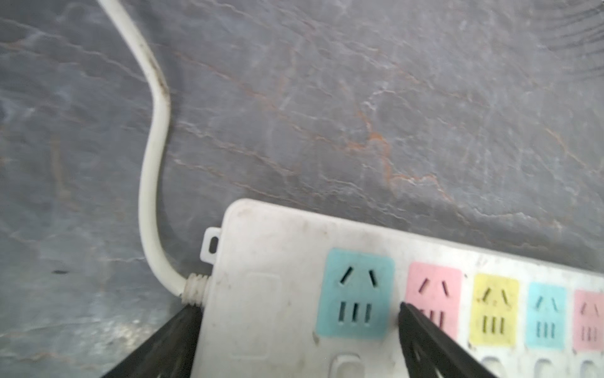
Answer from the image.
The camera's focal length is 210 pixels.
I need to know: is pixel column 402, row 205 over 18 centimeters from the camera? no
Distance from camera to pixel column 354, row 233: does it exceed 22 centimeters? no
Compute the depth of pixel column 519, row 268 in camera coordinates. Measure in centimetres. 11.9
Find the depth of pixel column 104, row 77. Measure in centimetres. 9.8
Could you estimate how far pixel column 142, row 158 is from the camera (centimetres)? 10.1
the depth at pixel column 78, row 260 (centimetres)? 9.2
What's the camera depth reading for pixel column 282, row 363 (centimetres)? 8.1
